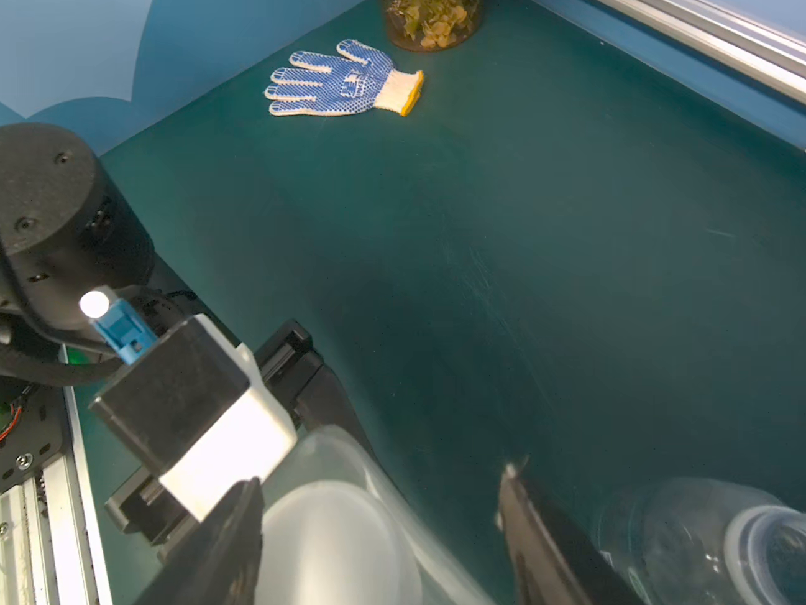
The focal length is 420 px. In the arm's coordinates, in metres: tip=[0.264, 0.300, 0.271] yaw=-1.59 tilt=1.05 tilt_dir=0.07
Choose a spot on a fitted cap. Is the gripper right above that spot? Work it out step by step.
Fitted cap: pixel (331, 558)
Where the gripper would land: (428, 544)
Error right in the picture: about -0.010 m
Error up in the picture: about -0.010 m
Picture right, in the arm's axes = (cos(yaw), sin(yaw)) = (cos(-1.59), sin(-1.59)) = (-0.019, -1.000)
Picture up, in the arm's axes = (-sin(yaw), cos(yaw)) = (1.000, -0.019)
Move = error right * picture right + error up * picture up = -0.010 * (-0.019, -1.000) + (-0.010) * (1.000, -0.019) = (-0.010, 0.010) m
New position = tip + move = (0.264, 0.300) + (-0.010, 0.010) = (0.254, 0.310) m
Distance to move = sqrt((-0.010)^2 + 0.010^2) = 0.014 m
Lined up (within 0.02 m)? 0.014 < 0.02, so yes
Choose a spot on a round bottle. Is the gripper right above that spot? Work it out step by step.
Round bottle: pixel (745, 563)
Where the gripper would land: (428, 544)
Error right in the picture: about 0.127 m
Error up in the picture: about -0.010 m
Picture right, in the arm's axes = (cos(yaw), sin(yaw)) = (cos(-1.59), sin(-1.59)) = (-0.019, -1.000)
Picture up, in the arm's axes = (-sin(yaw), cos(yaw)) = (1.000, -0.019)
Move = error right * picture right + error up * picture up = 0.127 * (-0.019, -1.000) + (-0.010) * (1.000, -0.019) = (-0.012, -0.127) m
New position = tip + move = (0.264, 0.300) + (-0.012, -0.127) = (0.252, 0.173) m
Distance to move = sqrt((-0.012)^2 + (-0.127)^2) = 0.128 m
Lined up (within 0.02 m)? 0.128 >= 0.02, so no
